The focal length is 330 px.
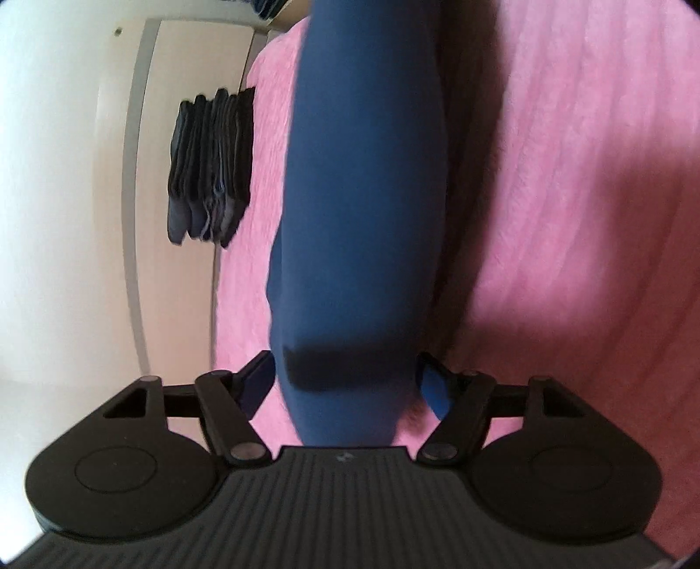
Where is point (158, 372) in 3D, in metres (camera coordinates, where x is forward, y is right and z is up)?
(1.213, -0.813, -0.378)

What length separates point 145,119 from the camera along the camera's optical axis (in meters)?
0.748

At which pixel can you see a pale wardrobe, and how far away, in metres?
(184, 88), 0.745 metres

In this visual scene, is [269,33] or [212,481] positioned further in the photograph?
[269,33]

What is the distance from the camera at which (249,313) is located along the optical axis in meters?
0.566

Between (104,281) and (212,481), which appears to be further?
(104,281)

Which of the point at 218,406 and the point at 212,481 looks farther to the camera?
the point at 218,406

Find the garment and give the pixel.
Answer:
[359, 197]

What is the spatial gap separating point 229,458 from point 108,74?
1.100 m

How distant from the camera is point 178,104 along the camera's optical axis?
0.766 meters

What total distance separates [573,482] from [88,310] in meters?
1.390

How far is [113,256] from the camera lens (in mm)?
921

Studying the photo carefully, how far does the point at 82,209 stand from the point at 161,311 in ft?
1.604

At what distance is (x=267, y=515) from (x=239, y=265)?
0.662m

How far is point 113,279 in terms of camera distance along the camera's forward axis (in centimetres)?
95.7

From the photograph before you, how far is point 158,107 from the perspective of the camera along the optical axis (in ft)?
2.443

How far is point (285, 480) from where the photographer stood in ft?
0.172

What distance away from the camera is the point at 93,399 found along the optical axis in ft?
3.732

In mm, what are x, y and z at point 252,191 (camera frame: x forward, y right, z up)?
(582, -178, 176)
